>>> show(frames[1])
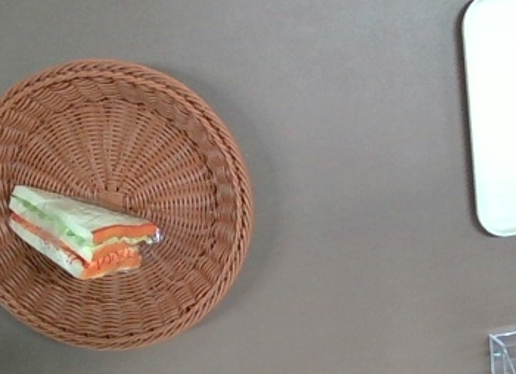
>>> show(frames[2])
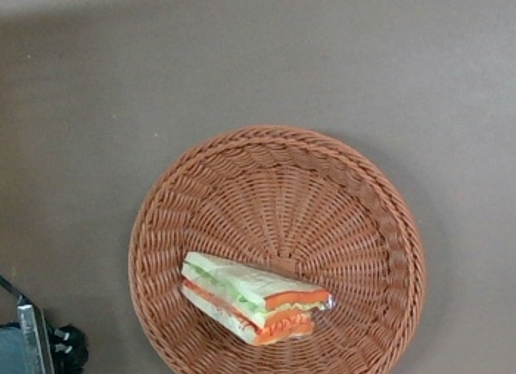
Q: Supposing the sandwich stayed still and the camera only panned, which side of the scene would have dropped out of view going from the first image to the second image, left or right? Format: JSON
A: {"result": "right"}
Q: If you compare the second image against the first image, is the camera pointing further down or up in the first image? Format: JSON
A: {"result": "down"}
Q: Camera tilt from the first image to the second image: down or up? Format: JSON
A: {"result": "up"}
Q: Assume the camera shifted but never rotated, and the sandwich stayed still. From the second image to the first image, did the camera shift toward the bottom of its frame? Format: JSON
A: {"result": "yes"}
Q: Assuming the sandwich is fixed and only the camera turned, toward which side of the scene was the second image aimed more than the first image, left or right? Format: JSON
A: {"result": "left"}
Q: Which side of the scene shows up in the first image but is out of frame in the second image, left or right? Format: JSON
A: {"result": "right"}
